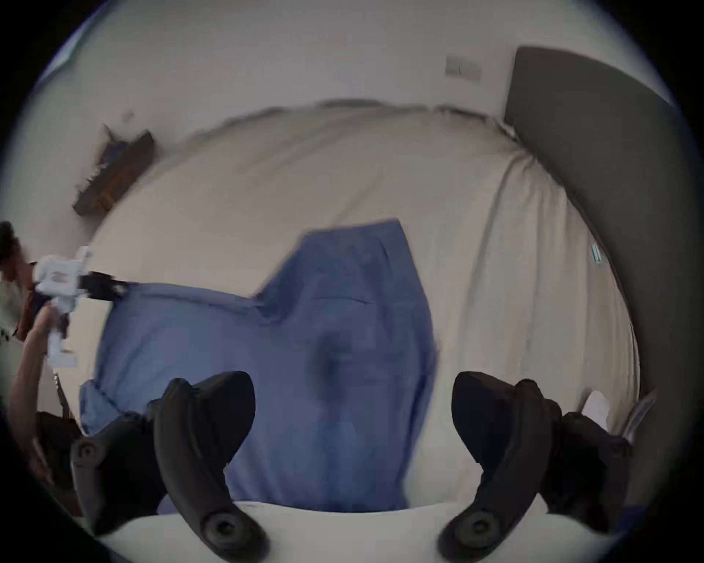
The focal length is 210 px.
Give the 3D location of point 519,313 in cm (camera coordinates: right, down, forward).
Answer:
(22.4, 4.2, 21.8)

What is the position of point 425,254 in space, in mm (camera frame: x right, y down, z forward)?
(100, -38, 272)

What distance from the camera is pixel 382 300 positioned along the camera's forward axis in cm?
24.1

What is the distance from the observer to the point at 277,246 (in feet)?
0.97

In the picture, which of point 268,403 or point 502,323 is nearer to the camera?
point 268,403

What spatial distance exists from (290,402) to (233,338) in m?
0.11

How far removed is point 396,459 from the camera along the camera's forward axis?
0.15 m

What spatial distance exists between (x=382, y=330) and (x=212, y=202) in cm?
45.0

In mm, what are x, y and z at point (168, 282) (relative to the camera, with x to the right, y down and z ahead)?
(-331, 1, 280)

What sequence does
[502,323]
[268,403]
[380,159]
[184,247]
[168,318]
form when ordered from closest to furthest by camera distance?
[268,403]
[502,323]
[168,318]
[184,247]
[380,159]

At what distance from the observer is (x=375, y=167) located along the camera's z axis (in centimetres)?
39.1

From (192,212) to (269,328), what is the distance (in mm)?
382

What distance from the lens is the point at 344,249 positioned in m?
0.28

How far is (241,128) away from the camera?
693 mm

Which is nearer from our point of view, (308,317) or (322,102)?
(308,317)

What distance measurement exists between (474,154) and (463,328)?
0.49 metres

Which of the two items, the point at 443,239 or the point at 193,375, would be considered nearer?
the point at 193,375

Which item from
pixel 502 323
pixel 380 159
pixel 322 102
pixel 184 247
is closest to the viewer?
pixel 502 323

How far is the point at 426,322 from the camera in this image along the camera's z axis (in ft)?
0.74

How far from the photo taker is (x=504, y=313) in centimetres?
22.1

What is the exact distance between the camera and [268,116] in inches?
28.84

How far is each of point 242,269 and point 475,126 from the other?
0.93 metres

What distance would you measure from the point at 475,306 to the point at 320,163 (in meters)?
0.41
